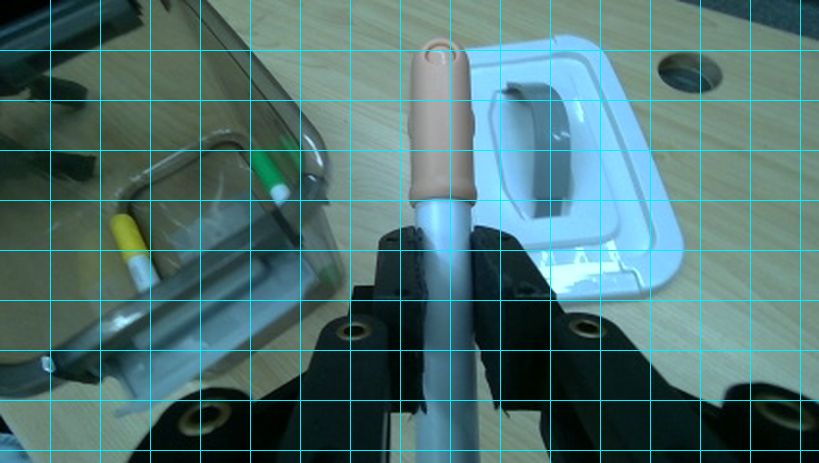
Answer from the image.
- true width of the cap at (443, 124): 18 millimetres
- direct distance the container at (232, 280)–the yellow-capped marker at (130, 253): 175 millimetres
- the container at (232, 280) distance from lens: 174 millimetres
